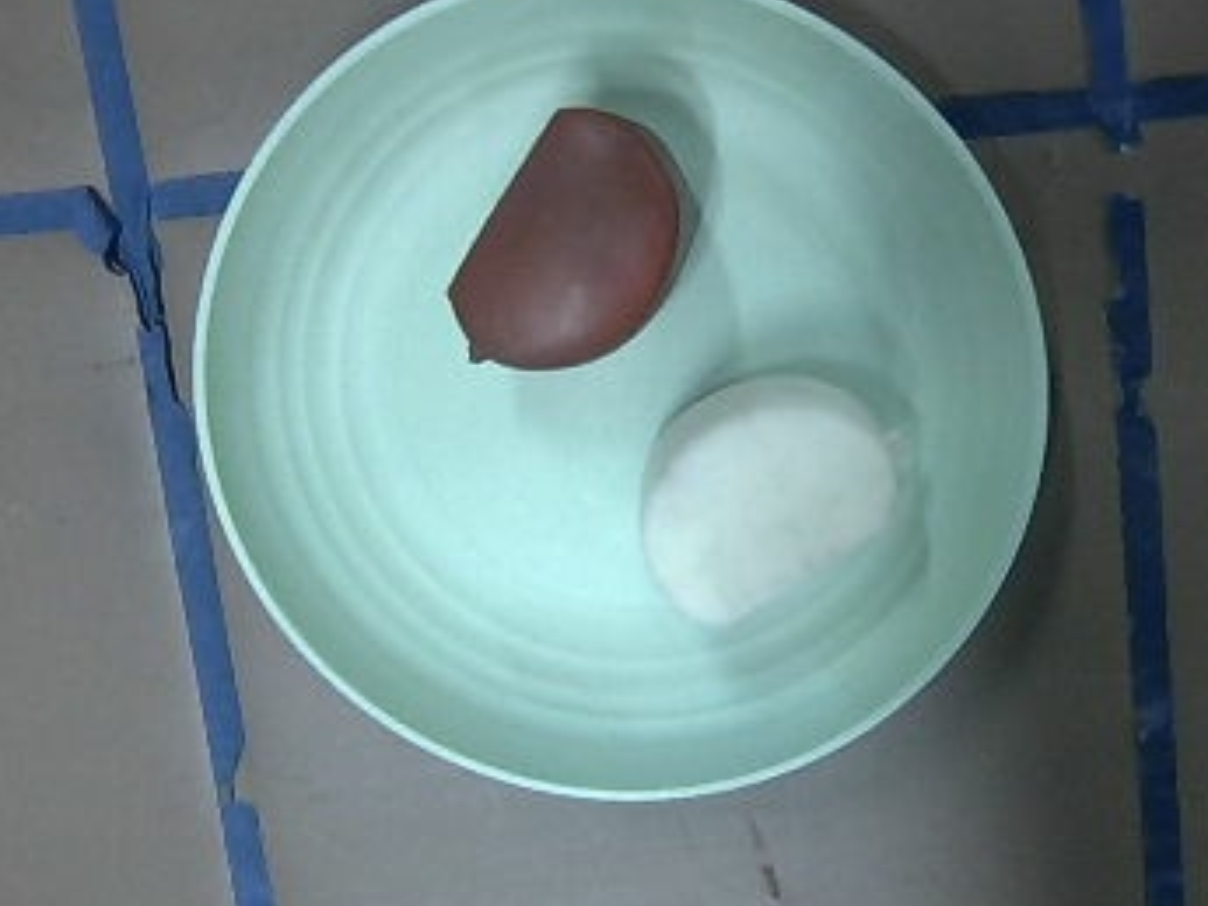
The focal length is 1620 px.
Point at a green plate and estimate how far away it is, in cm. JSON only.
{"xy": [425, 505], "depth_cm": 40.7}
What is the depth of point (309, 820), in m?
0.433
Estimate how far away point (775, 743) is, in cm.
40.3
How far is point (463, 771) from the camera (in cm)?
43.0
